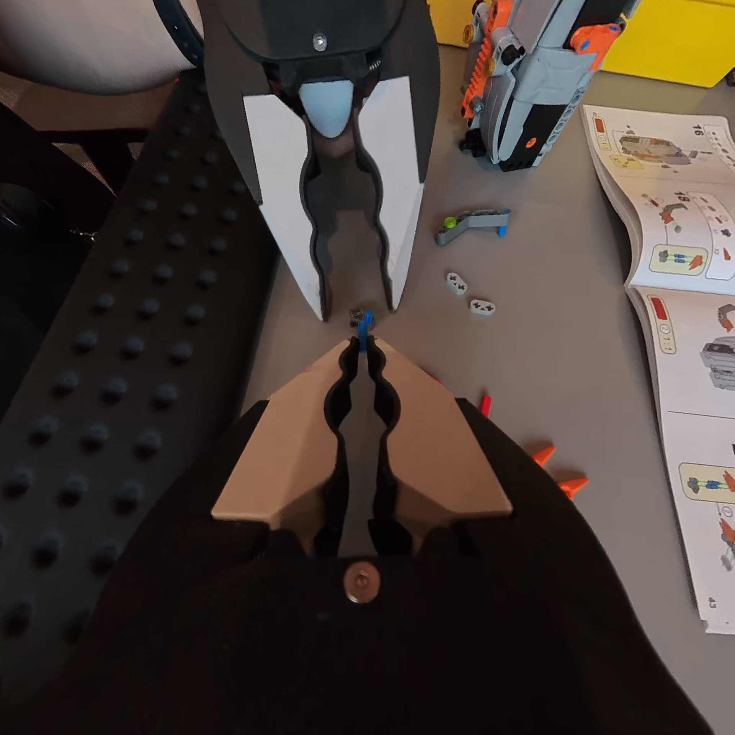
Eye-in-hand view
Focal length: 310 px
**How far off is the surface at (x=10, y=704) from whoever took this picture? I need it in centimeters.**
About 10.5 centimeters.

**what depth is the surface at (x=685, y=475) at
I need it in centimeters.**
The camera is 16.4 centimeters from the surface at (x=685, y=475).

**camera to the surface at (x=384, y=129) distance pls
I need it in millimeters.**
The surface at (x=384, y=129) sits about 138 millimeters away.

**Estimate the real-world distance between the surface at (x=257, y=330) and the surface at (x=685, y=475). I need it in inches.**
I'd say 9.7 inches.

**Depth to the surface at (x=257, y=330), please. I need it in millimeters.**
Roughly 176 millimeters.

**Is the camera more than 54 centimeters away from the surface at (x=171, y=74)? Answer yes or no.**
no

